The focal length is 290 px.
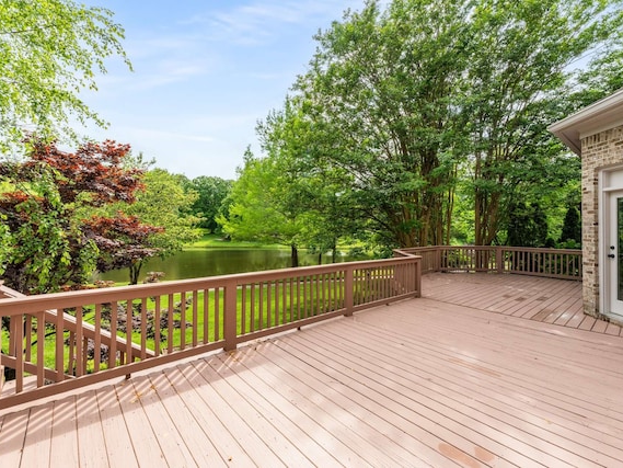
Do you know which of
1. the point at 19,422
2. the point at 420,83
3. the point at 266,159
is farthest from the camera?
the point at 266,159

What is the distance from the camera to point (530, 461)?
70.1 inches

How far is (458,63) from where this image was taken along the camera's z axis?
32.9 feet

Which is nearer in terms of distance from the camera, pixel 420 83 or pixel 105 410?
pixel 105 410

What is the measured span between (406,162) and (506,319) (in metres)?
7.16

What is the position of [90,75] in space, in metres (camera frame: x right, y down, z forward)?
(-3.92, -2.81, 5.00)

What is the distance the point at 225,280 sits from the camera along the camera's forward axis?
324 centimetres

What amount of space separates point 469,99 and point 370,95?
3174 mm

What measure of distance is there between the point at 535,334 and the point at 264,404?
3811 millimetres

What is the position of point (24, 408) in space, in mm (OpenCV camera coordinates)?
(-2202, 1335, 2146)

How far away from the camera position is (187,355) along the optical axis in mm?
3027

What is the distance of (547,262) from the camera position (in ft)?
28.7

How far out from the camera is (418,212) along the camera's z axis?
11.2m

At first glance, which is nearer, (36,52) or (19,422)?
(19,422)

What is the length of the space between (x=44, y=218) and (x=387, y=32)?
11.2 m

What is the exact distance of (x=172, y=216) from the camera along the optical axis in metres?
12.7

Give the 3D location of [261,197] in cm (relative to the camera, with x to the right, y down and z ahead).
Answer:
(-248, -176, 1412)

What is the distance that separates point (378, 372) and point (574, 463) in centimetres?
144

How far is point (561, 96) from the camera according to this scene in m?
9.26

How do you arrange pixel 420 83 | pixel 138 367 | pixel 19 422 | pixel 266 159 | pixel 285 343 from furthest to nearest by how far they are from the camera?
pixel 266 159
pixel 420 83
pixel 285 343
pixel 138 367
pixel 19 422

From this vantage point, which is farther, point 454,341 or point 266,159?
point 266,159

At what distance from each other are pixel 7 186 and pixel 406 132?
34.5 feet

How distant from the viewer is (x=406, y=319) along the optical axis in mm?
4647
